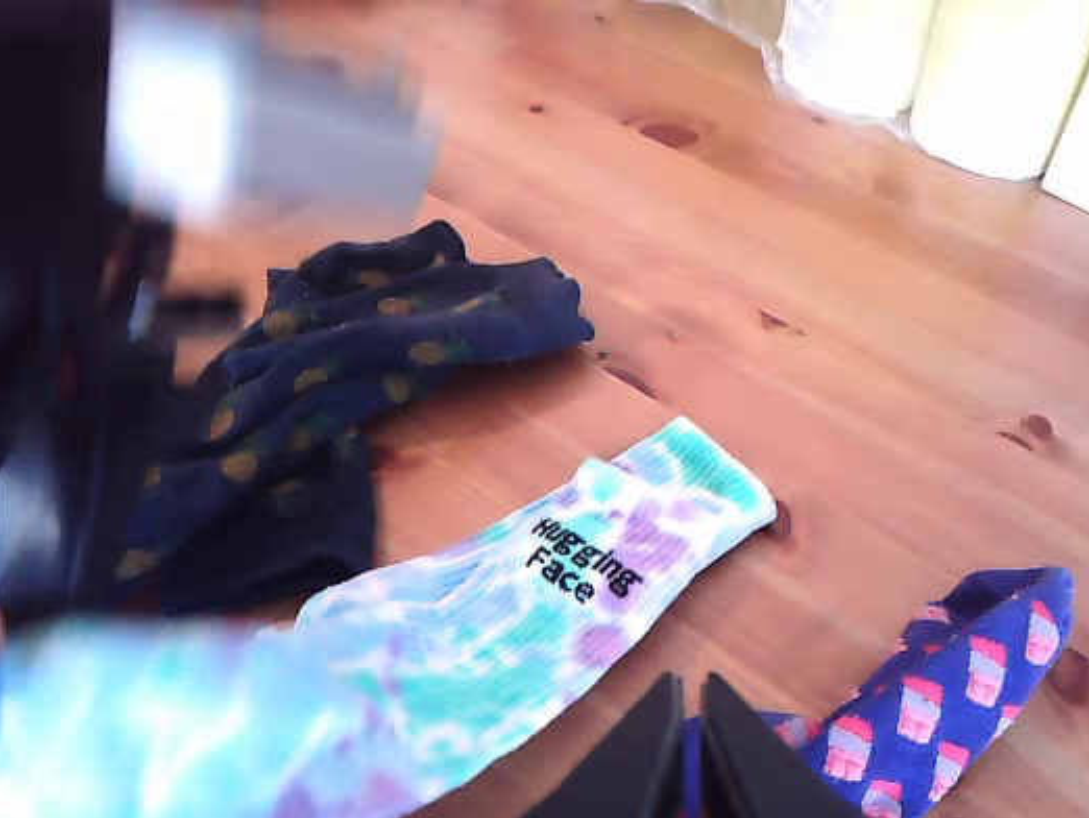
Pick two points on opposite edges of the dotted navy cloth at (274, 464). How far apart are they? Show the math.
Physical span ≈ 21.7 cm
Edges: (148, 594), (470, 264)
Span in the image = √((470 - 148)² + (594 - 264)²) = 461 px
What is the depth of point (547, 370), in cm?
47.3
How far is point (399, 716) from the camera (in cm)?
31.9
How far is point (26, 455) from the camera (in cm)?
21.2
